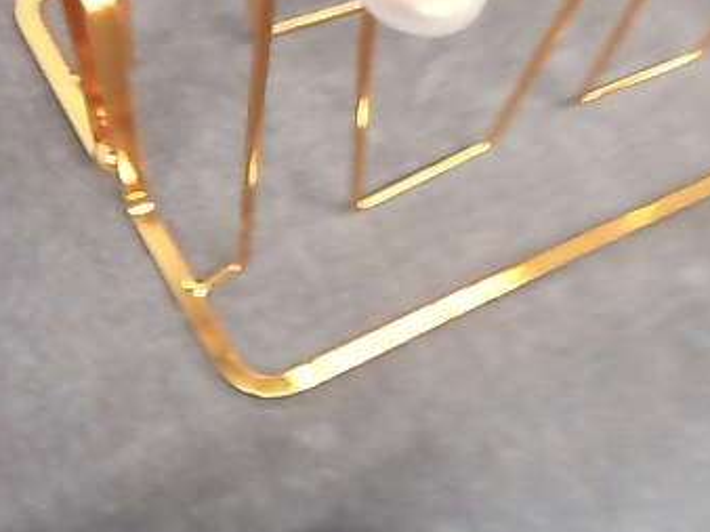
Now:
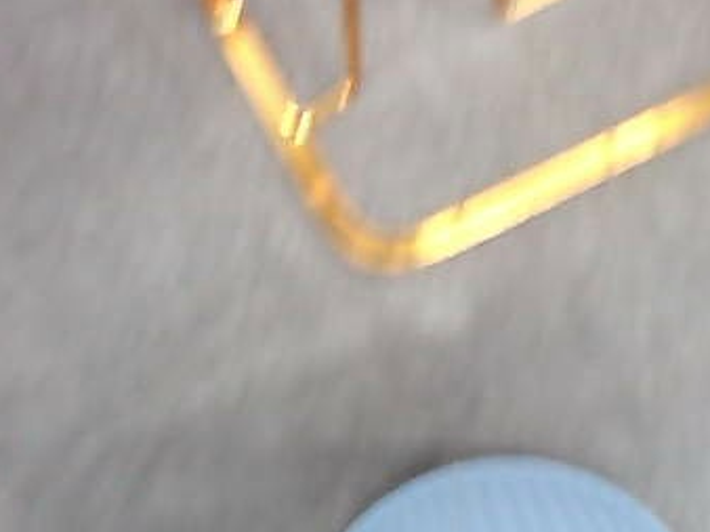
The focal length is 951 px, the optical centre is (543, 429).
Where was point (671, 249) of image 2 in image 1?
[491, 381]
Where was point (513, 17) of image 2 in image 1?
[365, 211]
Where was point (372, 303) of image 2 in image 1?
[256, 425]
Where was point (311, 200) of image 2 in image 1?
[206, 347]
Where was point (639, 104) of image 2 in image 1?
[463, 276]
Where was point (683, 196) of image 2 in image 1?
[499, 343]
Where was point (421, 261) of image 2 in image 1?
[294, 392]
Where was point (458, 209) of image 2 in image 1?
[325, 352]
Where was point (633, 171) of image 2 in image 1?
[460, 324]
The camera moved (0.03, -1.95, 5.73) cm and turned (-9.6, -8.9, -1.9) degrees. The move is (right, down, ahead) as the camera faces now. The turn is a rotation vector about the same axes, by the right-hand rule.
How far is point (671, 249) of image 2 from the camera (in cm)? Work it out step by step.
In image 1: (491, 381)
Lens distortion: small
Without the rotation = (491, 381) rotated by (9.6, 8.9, 1.9) degrees = (644, 218)
Shift in y = 218 - 249 = -31 px
Pixels from centre = 218 - 429 = -211 px
Depth = (focal length * move down - pixels from centre * move ahead) / shift = (951 * (-1.95) - (-211) * 5.73) / (-31) = (-1854.45 - (-1209.03)) / (-31) = -645.42 / (-31) = 20.8 cm
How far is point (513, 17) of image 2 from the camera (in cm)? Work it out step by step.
In image 1: (365, 211)
Lens distortion: small
Without the rotation = (365, 211) rotated by (9.6, 8.9, 1.9) degrees = (520, 36)
Shift in y = 36 - 17 = 19 px
Pixels from centre = 36 - 429 = -393 px
Depth = (focal length * move down - pixels from centre * move ahead) / shift = (951 * (-1.95) - (-393) * 5.73) / 19 = (-1854.45 - (-2251.89)) / 19 = 397.44 / 19 = 20.9 cm
